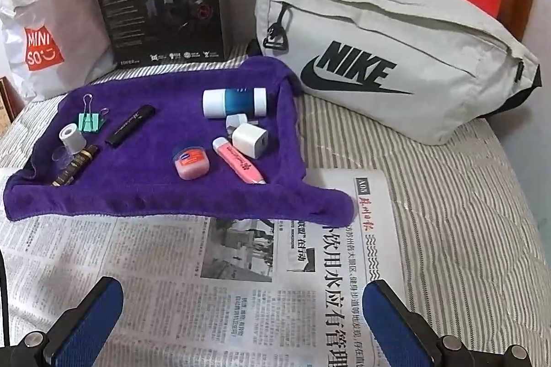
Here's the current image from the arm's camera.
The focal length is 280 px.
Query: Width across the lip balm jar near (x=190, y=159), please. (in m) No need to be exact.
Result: 0.03 m
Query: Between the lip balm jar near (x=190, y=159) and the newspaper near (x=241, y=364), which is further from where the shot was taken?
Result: The lip balm jar
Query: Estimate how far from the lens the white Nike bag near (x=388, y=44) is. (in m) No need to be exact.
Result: 0.25 m
